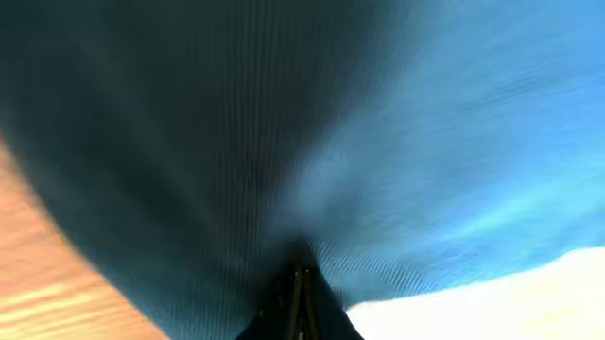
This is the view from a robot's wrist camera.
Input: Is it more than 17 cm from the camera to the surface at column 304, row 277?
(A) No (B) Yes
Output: A
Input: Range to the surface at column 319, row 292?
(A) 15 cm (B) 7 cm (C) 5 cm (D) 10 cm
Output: B
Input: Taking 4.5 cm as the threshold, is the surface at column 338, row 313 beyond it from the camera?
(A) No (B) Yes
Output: B
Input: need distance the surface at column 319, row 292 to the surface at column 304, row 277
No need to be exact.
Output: 1 cm
